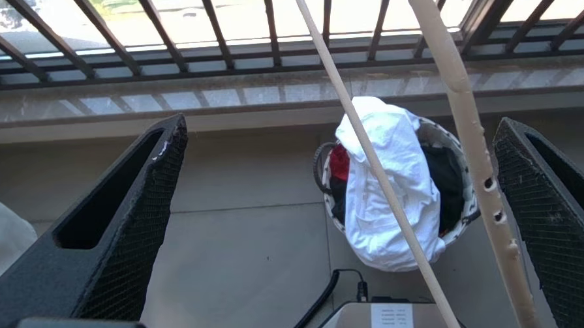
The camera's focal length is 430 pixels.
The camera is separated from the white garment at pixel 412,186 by 94.5 centimetres.
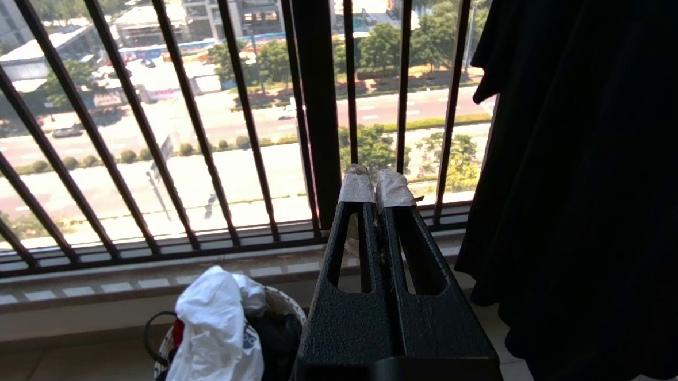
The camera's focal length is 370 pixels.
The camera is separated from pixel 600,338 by 46.0 centimetres.
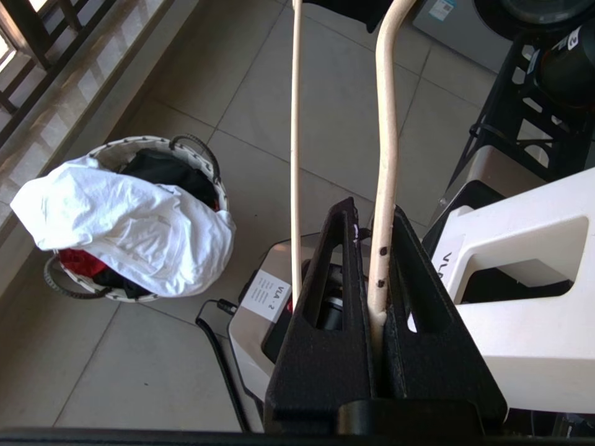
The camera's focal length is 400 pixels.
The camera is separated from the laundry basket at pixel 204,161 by 94.1 centimetres.
